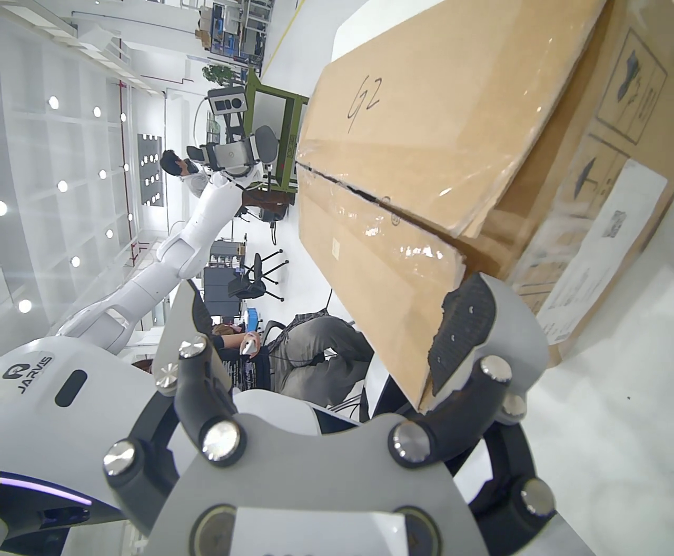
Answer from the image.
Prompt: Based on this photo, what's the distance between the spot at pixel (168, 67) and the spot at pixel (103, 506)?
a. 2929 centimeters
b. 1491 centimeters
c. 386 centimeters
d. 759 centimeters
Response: d

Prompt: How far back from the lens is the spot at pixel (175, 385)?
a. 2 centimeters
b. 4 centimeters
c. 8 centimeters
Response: c

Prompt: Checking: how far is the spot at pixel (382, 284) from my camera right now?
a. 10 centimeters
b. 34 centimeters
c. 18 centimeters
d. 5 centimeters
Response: c

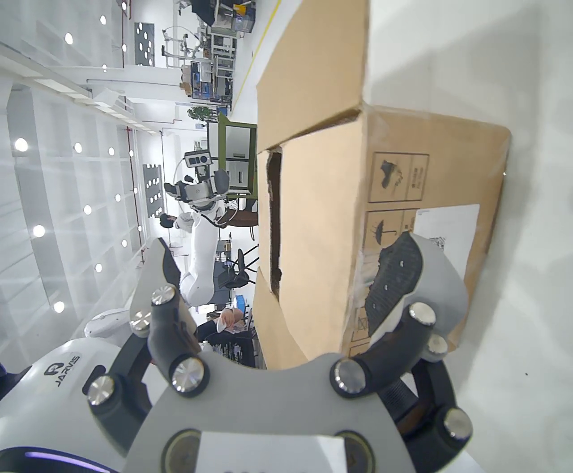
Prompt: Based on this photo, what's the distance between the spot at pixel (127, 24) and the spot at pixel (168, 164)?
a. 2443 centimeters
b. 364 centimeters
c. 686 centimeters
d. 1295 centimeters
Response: b

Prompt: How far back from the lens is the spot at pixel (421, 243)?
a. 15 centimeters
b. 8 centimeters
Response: b

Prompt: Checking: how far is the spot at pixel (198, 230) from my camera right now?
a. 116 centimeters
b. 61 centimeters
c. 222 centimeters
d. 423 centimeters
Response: b

